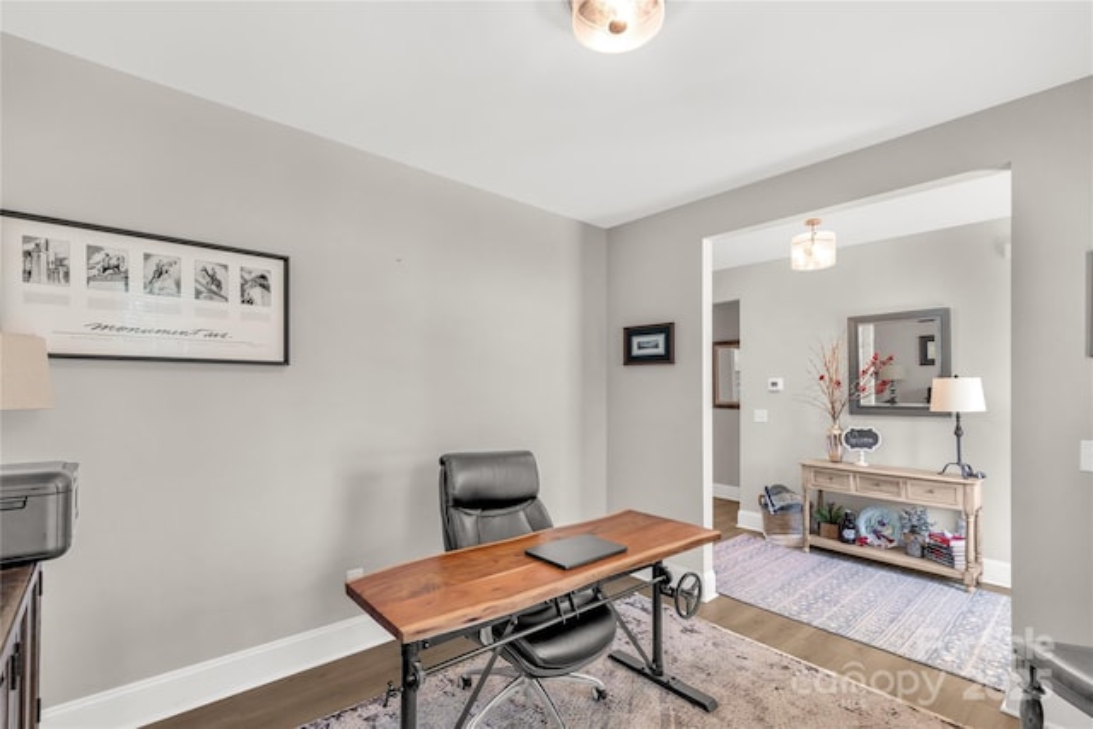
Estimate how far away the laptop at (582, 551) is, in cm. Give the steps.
Edge pixels: (525, 554), (626, 548)
True size ≈ 38.8 cm
Apparent size = √((626 - 525)² + (554 - 548)²) = 101 px
Focal length ≈ 510 px
Distance = focal length · true size / apparent size = 510 · 38.8 / 101 = 195.9 cm
